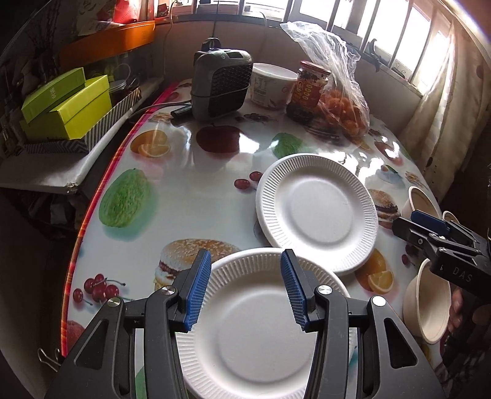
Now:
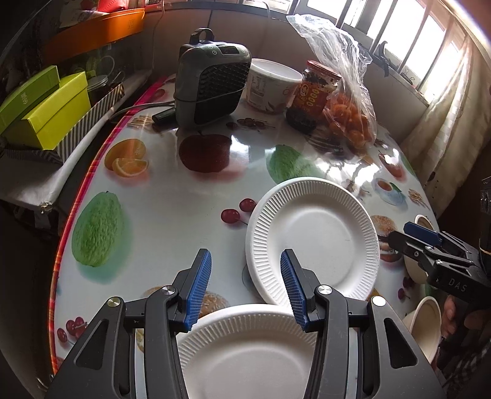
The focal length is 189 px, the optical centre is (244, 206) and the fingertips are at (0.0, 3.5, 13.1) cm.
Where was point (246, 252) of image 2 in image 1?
[256, 210]
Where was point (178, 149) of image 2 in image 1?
[195, 137]
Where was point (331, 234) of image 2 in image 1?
[330, 198]
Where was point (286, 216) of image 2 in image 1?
[289, 183]
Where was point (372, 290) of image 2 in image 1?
[372, 249]
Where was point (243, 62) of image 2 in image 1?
[247, 64]
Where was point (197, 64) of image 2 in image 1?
[209, 67]
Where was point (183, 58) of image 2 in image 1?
[198, 62]
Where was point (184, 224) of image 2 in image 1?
[203, 190]
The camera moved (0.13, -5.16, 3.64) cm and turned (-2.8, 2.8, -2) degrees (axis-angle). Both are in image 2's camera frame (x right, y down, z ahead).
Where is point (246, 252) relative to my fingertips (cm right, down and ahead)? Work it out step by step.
Same point in image 1: (256, 210)
Lens distortion: small
With the camera's turn undone = (256, 210) rotated by (2.8, -2.8, 2) degrees = (247, 201)
Disparity in y = 201 - 252 = -51 px
Pixels from centre = 201 - 206 = -5 px
Depth = (focal length * move down - pixels from centre * move ahead) / disparity = (189 * (-5.16) - (-5) * 3.64) / (-51) = (-975.24 - (-18.2)) / (-51) = -957.04 / (-51) = 18.8 cm
Right of the camera = (x - centre x) * depth / focal length = (246 - 244) * 18.8 / 189 = 0.2 cm
Down from the camera = (y - centre y) * depth / focal length = (252 - 206) * 18.8 / 189 = 4.6 cm
Offset = (right, down, depth) - fingertips = (0.2, 4.6, 18.8) - (0.0, 3.5, 13.1) = (0.2, 1.1, 5.7) cm
If I closed now, would that point be between the fingertips? no
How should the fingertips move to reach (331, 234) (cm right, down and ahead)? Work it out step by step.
Same point in image 1: (330, 198)
Lens distortion: small
With the camera's turn undone = (330, 198) rotated by (2.8, -2.8, 2) degrees = (320, 192)
Disparity in y = 192 - 234 = -42 px
Pixels from centre = 192 - 206 = -14 px
Depth = (focal length * move down - pixels from centre * move ahead) / disparity = (189 * (-5.16) - (-14) * 3.64) / (-42) = (-975.24 - (-50.96)) / (-42) = -924.28 / (-42) = 22.0 cm
Right of the camera ≈ 11.1 cm
Down from the camera ≈ 3.7 cm
Offset = (right, down, depth) - fingertips = (11.1, 3.7, 22.0) - (0.0, 3.5, 13.1) = (11.1, 0.2, 8.9) cm
If I closed now, would that point be between the fingertips? no
